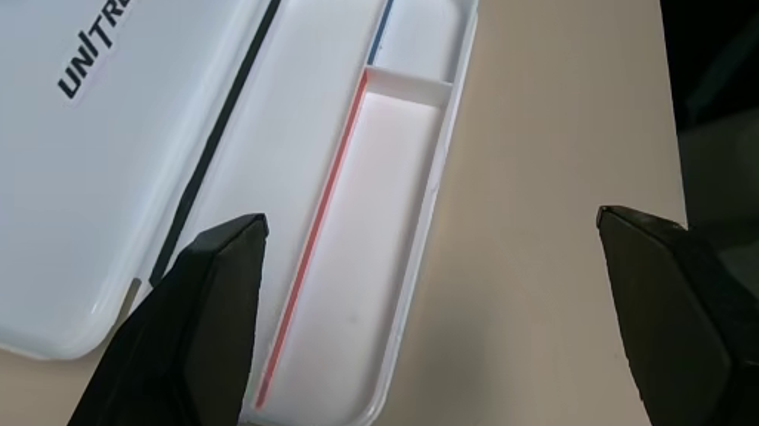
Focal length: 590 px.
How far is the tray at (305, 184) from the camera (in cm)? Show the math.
Actual span ≈ 8.5 cm
Opposite edges: (211, 161), (431, 215)
Span in pixels = √((431 - 211)² + (215 - 161)²) = 227 px
Distance = focal length · actual span / span in pixels = 590 · 8.5 / 227 = 22.1 cm
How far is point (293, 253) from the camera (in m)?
0.21
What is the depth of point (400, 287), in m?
0.21
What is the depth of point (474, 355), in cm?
20.0
